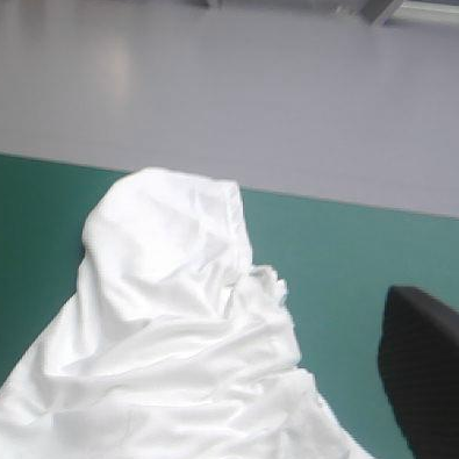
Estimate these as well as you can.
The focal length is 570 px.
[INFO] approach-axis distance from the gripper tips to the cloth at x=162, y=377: 25 centimetres
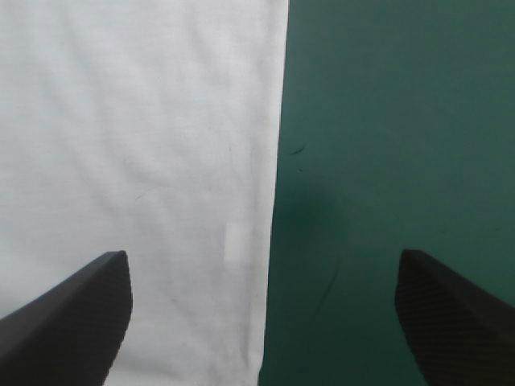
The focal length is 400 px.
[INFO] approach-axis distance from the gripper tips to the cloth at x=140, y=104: 10 centimetres
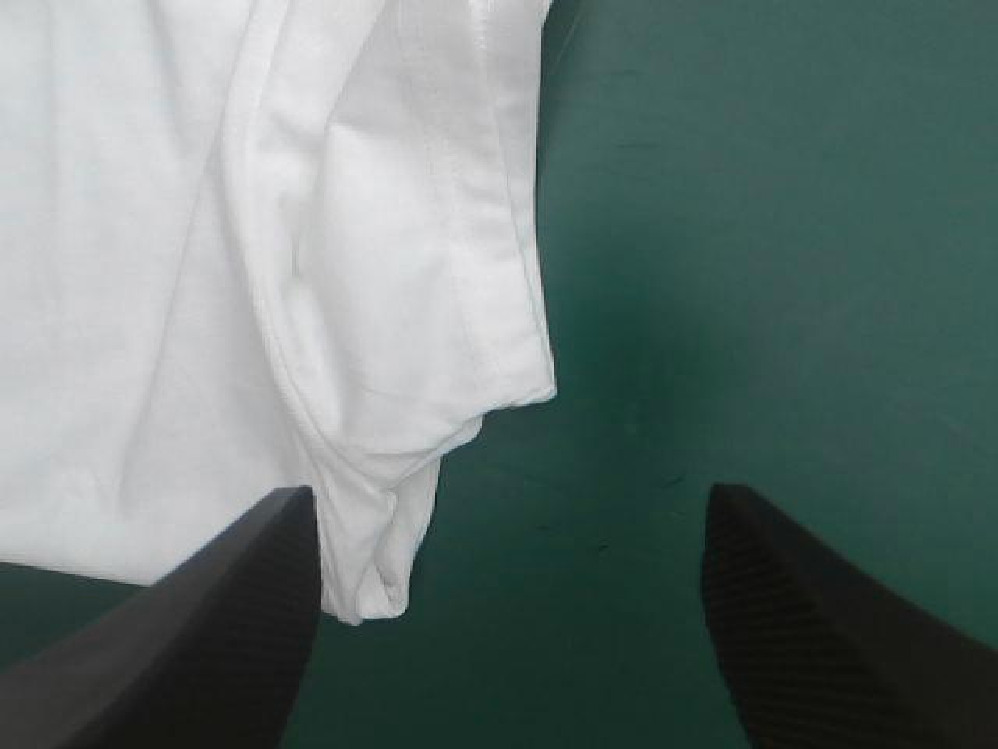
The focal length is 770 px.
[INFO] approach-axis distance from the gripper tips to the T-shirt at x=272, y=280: 14 centimetres
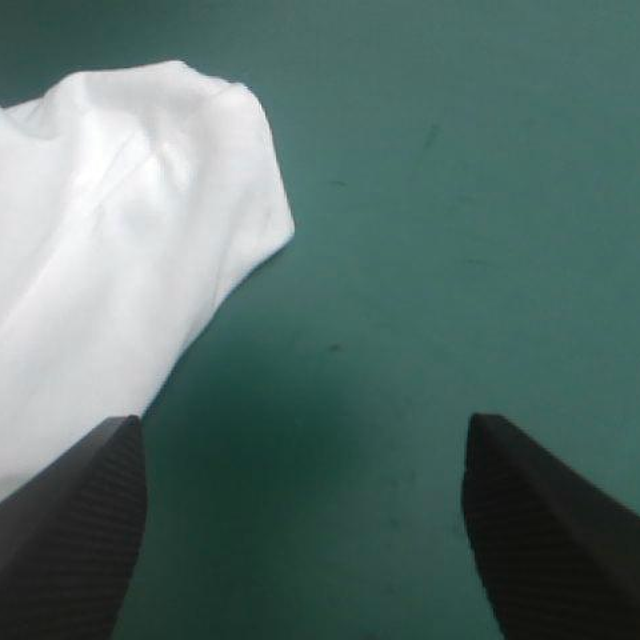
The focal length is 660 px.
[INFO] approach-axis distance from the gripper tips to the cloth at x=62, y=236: 10 centimetres
